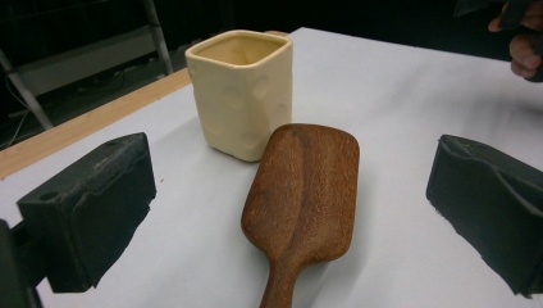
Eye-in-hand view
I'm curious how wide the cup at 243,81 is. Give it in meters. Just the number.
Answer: 0.098
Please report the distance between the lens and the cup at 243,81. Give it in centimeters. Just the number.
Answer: 23.3
